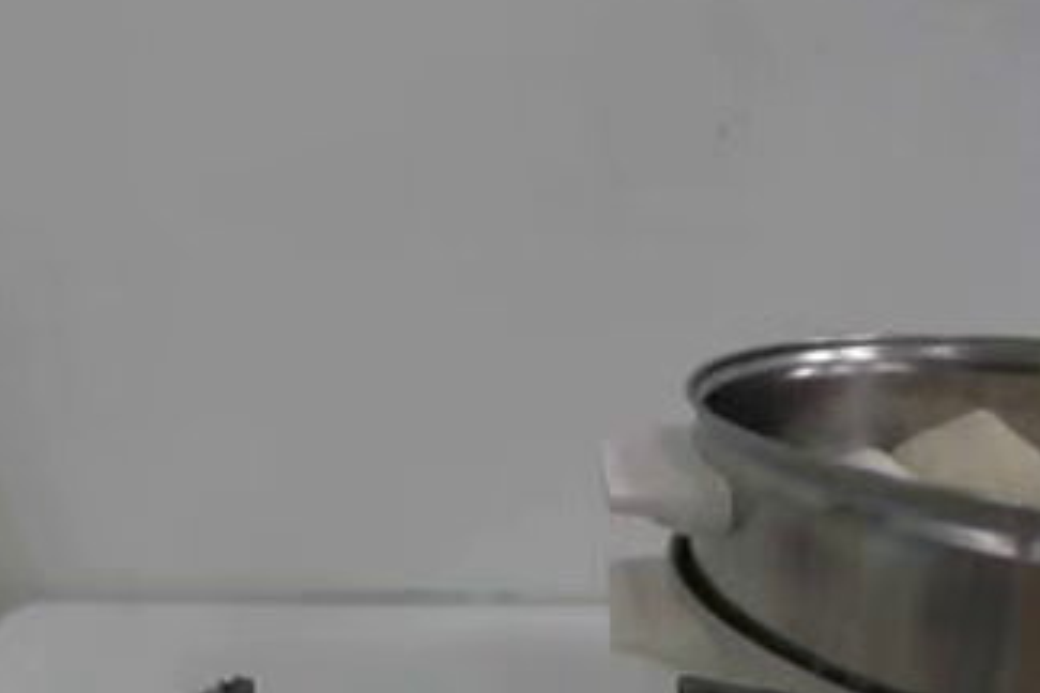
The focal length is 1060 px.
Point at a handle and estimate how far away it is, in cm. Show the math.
Position in the image: (666, 486)
Endpoints: (605, 481), (723, 481)
Size in the image = 723 − 605 = 118 px
Physical size ≈ 4.4 cm
Distance = focal length × physical size / size in the image = 1060 × 4.4 / 118 = 39.5 cm
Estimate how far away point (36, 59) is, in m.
0.68
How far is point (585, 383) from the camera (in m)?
0.72
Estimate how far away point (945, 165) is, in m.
0.67
